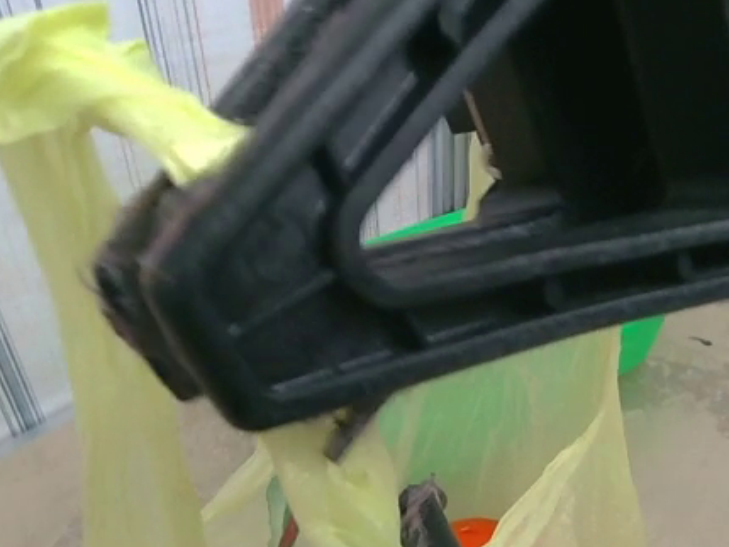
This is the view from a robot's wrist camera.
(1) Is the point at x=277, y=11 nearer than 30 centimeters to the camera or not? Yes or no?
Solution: No
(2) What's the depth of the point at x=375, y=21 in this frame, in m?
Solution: About 0.051 meters
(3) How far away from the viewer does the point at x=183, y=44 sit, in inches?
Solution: About 25.4 inches
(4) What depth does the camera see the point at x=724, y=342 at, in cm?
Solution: About 65.5 centimeters
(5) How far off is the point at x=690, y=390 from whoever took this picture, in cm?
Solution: About 59.5 centimeters
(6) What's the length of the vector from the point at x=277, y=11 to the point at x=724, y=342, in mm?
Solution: About 578 millimeters
